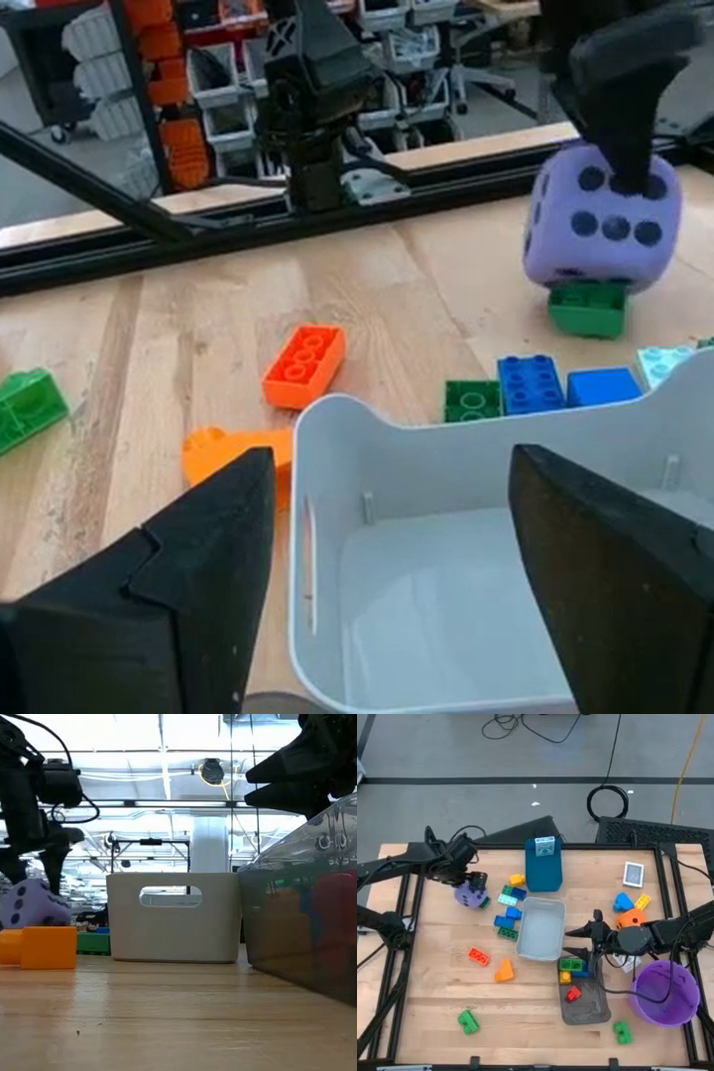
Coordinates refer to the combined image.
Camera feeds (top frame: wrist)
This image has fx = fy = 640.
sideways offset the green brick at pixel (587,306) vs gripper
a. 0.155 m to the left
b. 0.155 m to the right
b
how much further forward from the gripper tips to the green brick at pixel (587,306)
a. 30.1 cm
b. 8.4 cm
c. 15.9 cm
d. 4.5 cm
a
